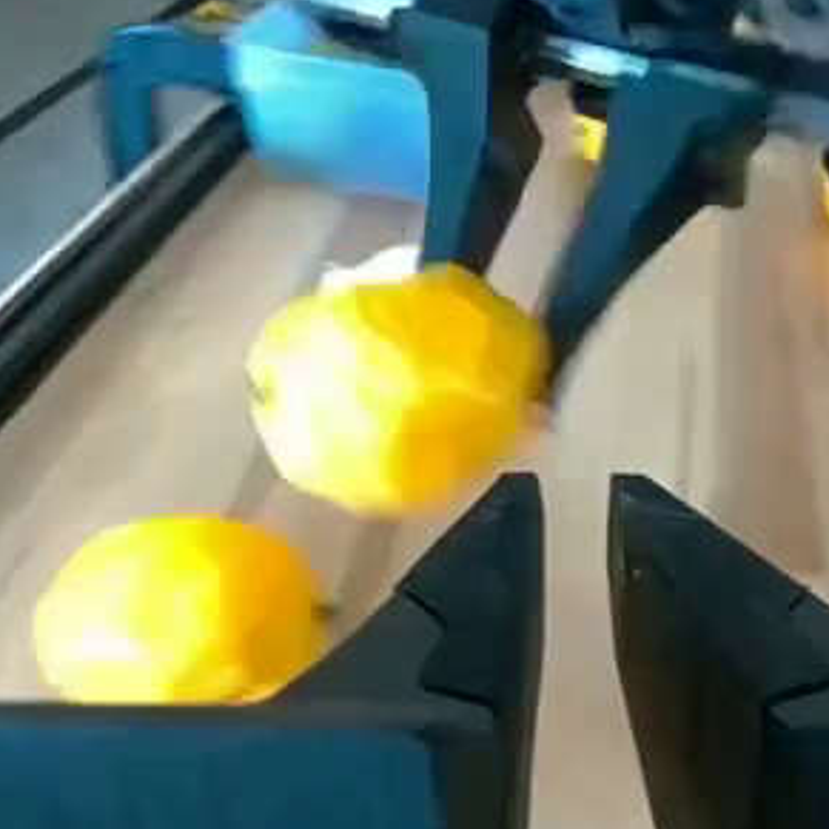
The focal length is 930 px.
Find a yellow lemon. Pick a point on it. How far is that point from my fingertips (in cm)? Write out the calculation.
Where the fingertips would meet: at (584, 523), depth ~ 11.0 cm
Yellow lemon: at (180, 608), depth ~ 20.9 cm
Forward = object depth - fingertip depth = 20.9 - 11.0 = 9.9 cm
Right of the fingertips ~ -8.2 cm
Down from the fingertips ~ 3.7 cm
Straight-line distance = sqrt(forward**2 + right**2 + down**2) = sqrt(9.9**2 + (-8.2)**2 + 3.7**2) = 13.4 cm
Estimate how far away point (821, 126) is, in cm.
20.4
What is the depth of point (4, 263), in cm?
185.7
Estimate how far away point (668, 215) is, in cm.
21.9
